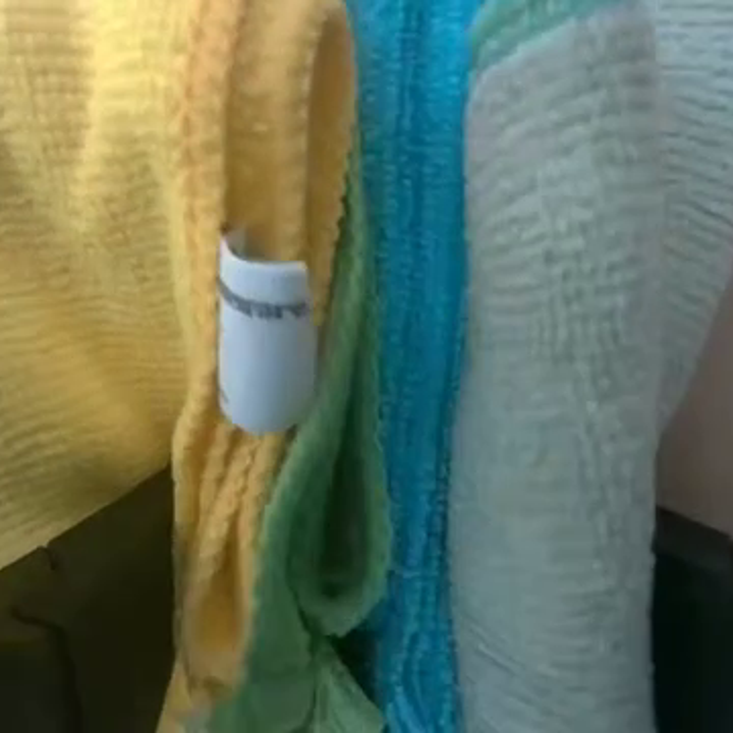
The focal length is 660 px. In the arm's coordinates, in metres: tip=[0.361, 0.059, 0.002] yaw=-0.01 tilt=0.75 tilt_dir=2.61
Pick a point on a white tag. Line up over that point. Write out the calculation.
White tag: at (263, 334)
Spot straight below the gripper: (362, 481)
Error right in the picture ≈ 0.013 m (measured parallel to the ground, though from here the point appears left of the landing spot)
Error up in the picture ≈ 0.022 m
Picture right, in the arm's axes = (cos(yaw), sin(yaw)) = (cos(-0.01), sin(-0.01)) = (1.000, -0.010)
Picture up, in the arm's axes = (-sin(yaw), cos(yaw)) = (0.010, 1.000)
Move = error right × picture right + error up × picture up = 0.013 × (1.000, -0.010) + 0.022 × (0.010, 1.000) = (0.013, 0.022) m
Target = tip + move = (0.361, 0.059) + (0.013, 0.022) = (0.374, 0.081) m
Distance to move = √(0.013² + 0.022²) = 0.026 m
Lined up to begin with (within 0.02 m)? 0.026 ≥ 0.02, so no
